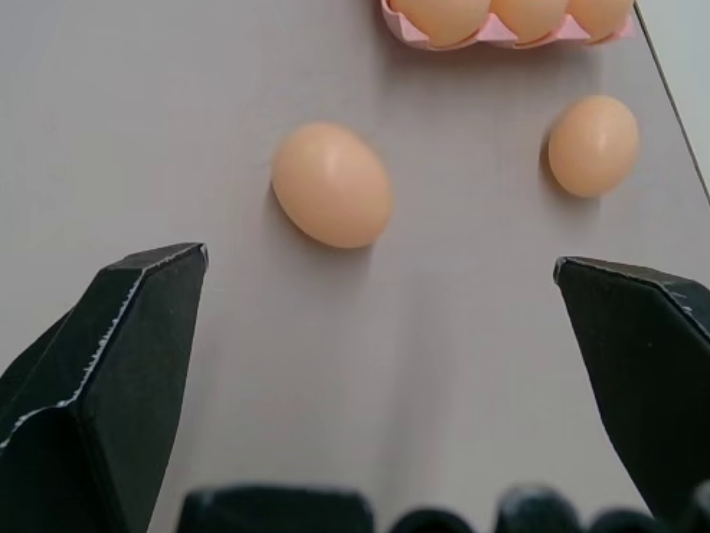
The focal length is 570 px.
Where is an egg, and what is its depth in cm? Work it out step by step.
Location: (594, 143)
Opposite edges: (558, 182), (630, 111)
Span in the image = sqrt((630 - 558)**2 + (182 - 111)**2) = 101 px
True span ~ 4.6 cm
Depth = focal length * true span / span in the image = 570 * 4.6 / 101 = 26.0 cm
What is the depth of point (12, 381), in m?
0.060
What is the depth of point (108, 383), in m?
0.062
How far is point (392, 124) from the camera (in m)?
0.229
